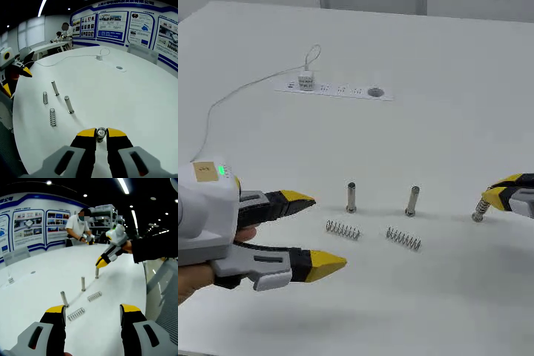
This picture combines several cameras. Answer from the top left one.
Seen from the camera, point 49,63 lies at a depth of 52.3 centimetres.
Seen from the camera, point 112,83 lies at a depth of 30.8 centimetres.
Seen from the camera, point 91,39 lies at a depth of 277.5 centimetres.
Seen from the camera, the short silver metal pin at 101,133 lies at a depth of 10.9 centimetres.
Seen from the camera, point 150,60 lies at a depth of 71.6 centimetres.
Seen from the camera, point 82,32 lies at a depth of 294.1 centimetres.
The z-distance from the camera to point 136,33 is 136.2 centimetres.
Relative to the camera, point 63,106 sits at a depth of 22.6 centimetres.
